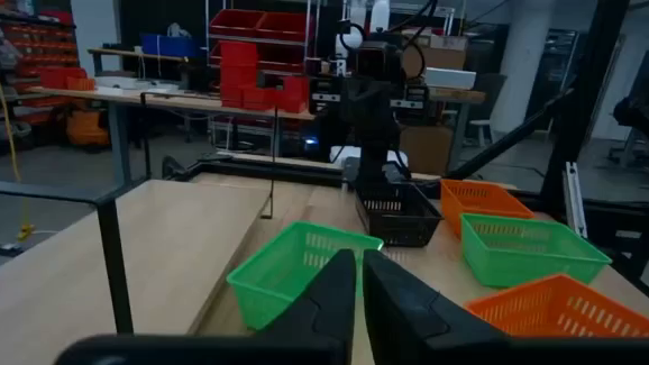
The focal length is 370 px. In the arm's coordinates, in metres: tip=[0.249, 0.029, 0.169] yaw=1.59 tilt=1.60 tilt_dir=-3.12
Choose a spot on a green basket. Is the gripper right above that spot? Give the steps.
Green basket: at (289, 268)
Spot straight below the gripper: below the picture
Gap right in the picture ≈ -0.046 m
Gap up in the picture ≈ 0.290 m
Picture right, in the arm's axes = (cos(yaw), sin(yaw)) = (cos(1.59), sin(1.59)) = (-0.019, 1.000)
Picture up, in the arm's axes = (-sin(yaw), cos(yaw)) = (-1.000, -0.019)
Move = gap right × picture right + gap up × picture up = -0.046 × (-0.019, 1.000) + 0.290 × (-1.000, -0.019) = (-0.289, -0.052) m
Goal = tip + move = (0.249, 0.029) + (-0.289, -0.052) = (-0.040, -0.023) m
Length of the move = √((-0.289)² + (-0.052)²) = 0.294 m
Lined up (within 0.02 m)? 0.294 ≥ 0.02, so no
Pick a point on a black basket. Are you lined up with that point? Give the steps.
Black basket: at (401, 218)
Spot straight below the gripper: below the picture
Gap right in the picture ≈ 0.098 m
Gap up in the picture ≈ 0.382 m
Picture right, in the arm's axes = (cos(yaw), sin(yaw)) = (cos(1.59), sin(1.59)) = (-0.019, 1.000)
Picture up, in the arm's axes = (-sin(yaw), cos(yaw)) = (-1.000, -0.019)
Move = gap right × picture right + gap up × picture up = 0.098 × (-0.019, 1.000) + 0.382 × (-1.000, -0.019) = (-0.384, 0.091) m
Goal = tip + move = (0.249, 0.029) + (-0.384, 0.091) = (-0.135, 0.120) m
Length of the move = √((-0.384)² + 0.091²) = 0.395 m
Lined up (within 0.02 m)? 0.395 ≥ 0.02, so no
